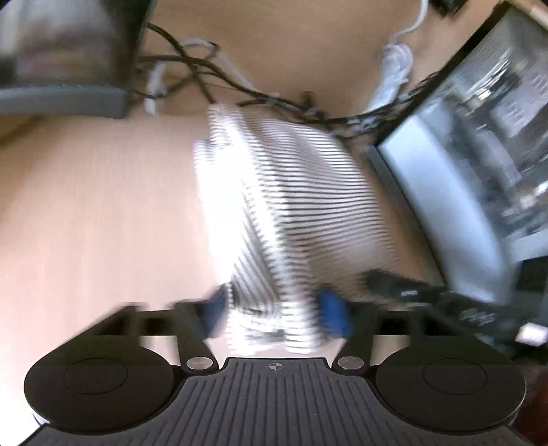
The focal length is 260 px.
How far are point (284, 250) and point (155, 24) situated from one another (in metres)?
0.283

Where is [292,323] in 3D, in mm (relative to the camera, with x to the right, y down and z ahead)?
(9, 49, 122)

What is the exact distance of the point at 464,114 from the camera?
0.820 ft

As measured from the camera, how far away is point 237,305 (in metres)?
0.128

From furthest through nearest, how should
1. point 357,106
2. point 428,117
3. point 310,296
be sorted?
1. point 357,106
2. point 428,117
3. point 310,296

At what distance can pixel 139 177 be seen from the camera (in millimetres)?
196

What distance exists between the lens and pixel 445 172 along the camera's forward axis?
289mm

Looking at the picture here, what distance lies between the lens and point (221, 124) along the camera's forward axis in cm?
16.4

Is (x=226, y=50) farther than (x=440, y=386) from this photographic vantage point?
Yes

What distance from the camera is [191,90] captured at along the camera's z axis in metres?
0.287

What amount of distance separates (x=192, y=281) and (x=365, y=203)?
0.467 feet

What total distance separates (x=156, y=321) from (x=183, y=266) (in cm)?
9.7

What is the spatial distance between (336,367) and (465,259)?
1.006 ft

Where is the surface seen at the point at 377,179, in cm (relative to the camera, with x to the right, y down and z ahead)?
(16.4, -7.5, 38.3)

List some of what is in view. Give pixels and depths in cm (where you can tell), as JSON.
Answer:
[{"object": "striped garment", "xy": [308, 192], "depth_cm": 15.8}, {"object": "tangled cables", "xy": [219, 75]}]

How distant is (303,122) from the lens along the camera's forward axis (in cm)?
35.8

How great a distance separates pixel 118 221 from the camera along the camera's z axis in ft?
0.552
